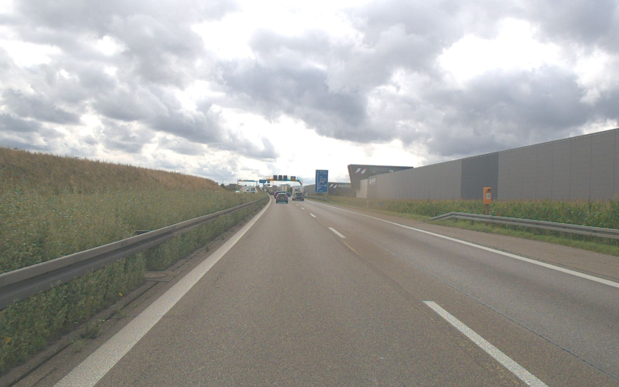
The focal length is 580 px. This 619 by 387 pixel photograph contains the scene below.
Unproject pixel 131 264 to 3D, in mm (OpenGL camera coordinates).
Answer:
(-2854, -1083, -9280)

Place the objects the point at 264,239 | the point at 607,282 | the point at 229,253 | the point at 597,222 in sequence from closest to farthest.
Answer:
the point at 607,282 → the point at 229,253 → the point at 264,239 → the point at 597,222

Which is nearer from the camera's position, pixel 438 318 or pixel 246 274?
pixel 438 318

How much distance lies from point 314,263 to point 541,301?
5.20 meters

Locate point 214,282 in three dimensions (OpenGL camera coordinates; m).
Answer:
(-1.61, -1.45, -9.86)

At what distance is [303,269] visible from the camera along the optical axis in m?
11.5

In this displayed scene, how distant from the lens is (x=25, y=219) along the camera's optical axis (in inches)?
237

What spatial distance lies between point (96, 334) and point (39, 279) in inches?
31.8

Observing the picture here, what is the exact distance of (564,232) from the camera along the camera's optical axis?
74.1ft

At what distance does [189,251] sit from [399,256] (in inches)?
201

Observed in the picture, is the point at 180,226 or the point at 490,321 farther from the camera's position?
the point at 180,226

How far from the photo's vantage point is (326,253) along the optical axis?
1489 centimetres

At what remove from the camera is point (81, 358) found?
5.35m

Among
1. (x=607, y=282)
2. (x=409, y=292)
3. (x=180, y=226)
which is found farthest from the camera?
(x=180, y=226)

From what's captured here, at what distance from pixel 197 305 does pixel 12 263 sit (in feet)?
9.57

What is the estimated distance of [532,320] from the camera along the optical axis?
716cm

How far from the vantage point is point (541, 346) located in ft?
19.8

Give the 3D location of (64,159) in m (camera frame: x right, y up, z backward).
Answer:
(-31.69, 4.21, -74.90)

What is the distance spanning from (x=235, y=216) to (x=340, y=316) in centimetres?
2049

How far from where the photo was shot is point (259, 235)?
20924 millimetres

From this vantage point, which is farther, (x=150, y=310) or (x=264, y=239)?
(x=264, y=239)

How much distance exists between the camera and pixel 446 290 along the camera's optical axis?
9412mm

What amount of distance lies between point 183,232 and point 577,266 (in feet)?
29.7
